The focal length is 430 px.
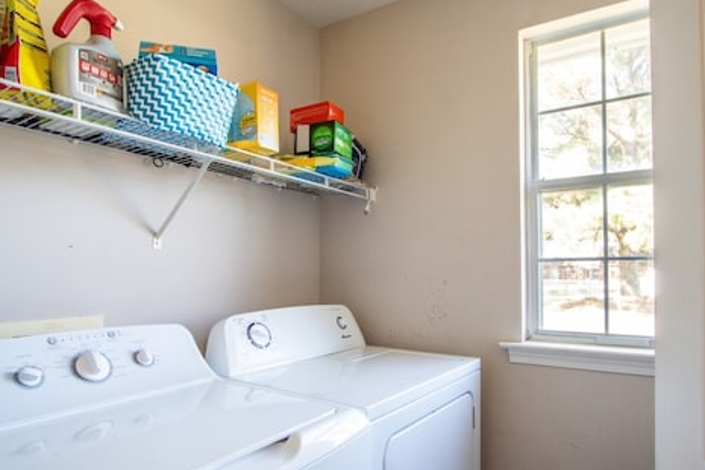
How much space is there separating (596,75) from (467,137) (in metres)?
0.54

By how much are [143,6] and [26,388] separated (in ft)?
4.27

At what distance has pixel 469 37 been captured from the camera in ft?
6.26

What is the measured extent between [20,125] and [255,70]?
3.28ft

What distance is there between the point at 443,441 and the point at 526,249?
86cm

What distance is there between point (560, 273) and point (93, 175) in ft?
5.70

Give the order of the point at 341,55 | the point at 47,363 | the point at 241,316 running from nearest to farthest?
the point at 47,363 → the point at 241,316 → the point at 341,55

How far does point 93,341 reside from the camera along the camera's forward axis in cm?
109

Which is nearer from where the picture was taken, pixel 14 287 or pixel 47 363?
pixel 47 363

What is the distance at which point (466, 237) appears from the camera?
1.84 m

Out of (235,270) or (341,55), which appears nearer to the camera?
(235,270)

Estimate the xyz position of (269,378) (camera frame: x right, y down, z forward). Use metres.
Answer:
(-0.27, 0.46, 1.35)

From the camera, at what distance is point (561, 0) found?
1709 mm

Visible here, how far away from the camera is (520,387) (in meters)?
1.66

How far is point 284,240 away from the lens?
2.07 meters

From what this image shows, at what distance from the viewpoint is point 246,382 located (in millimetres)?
1274

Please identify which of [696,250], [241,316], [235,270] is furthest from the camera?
[235,270]

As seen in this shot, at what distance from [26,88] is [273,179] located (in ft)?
3.27

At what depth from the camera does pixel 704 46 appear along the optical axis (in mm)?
556

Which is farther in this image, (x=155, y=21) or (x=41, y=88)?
(x=155, y=21)

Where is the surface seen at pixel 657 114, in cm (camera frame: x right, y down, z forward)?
(47, -18, 66)

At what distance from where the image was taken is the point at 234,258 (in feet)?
5.96

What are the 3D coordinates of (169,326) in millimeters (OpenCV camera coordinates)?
(-548, 278, 1278)
